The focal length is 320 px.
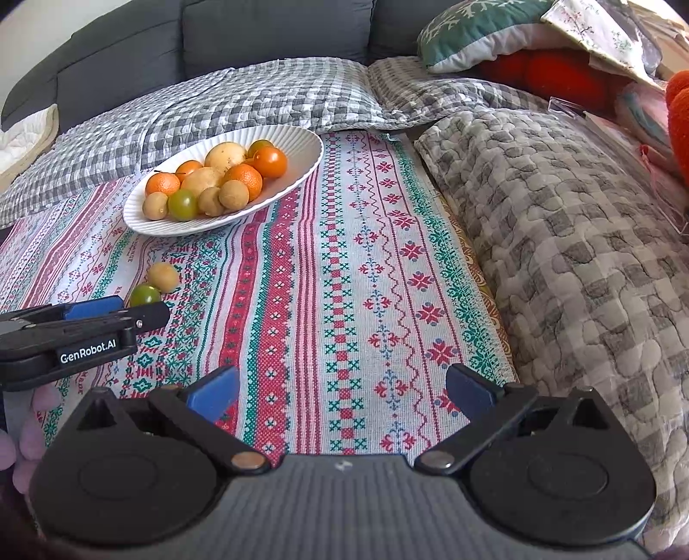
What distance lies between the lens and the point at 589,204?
17.1cm

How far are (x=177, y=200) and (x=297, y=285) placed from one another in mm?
138

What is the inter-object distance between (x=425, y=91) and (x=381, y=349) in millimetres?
357

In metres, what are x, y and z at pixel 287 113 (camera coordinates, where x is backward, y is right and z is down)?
(-0.369, -0.071, -0.233)

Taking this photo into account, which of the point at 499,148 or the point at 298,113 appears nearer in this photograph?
the point at 499,148

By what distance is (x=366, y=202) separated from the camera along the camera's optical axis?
0.937ft

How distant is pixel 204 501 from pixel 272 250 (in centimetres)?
21.7

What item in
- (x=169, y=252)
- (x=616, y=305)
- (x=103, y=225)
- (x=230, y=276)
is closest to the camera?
(x=616, y=305)

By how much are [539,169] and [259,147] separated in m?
0.266

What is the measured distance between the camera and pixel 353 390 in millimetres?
170

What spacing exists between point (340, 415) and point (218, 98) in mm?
509

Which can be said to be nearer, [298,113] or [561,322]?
[561,322]

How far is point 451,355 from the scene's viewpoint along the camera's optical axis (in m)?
0.174

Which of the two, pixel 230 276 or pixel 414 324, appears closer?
pixel 414 324

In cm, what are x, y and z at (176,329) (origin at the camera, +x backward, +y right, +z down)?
(-20.9, -12.0, 2.6)

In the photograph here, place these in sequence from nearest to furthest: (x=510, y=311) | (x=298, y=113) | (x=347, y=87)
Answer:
(x=510, y=311)
(x=298, y=113)
(x=347, y=87)

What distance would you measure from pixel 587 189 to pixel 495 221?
83 millimetres

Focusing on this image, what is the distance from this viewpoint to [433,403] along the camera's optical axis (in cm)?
15.9

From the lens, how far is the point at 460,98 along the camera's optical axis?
322 mm

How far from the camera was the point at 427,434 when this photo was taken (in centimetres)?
14.9

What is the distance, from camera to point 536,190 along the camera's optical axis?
199 millimetres

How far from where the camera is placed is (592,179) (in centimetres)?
18.6

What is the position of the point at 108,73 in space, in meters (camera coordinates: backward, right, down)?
(-0.653, -0.775, -0.726)
